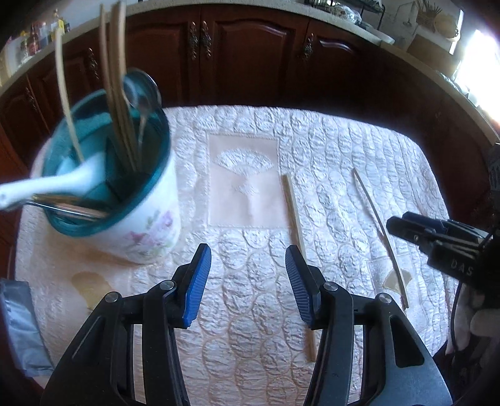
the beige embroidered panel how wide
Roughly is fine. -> approx. 96 mm
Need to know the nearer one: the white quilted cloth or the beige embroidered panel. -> the white quilted cloth
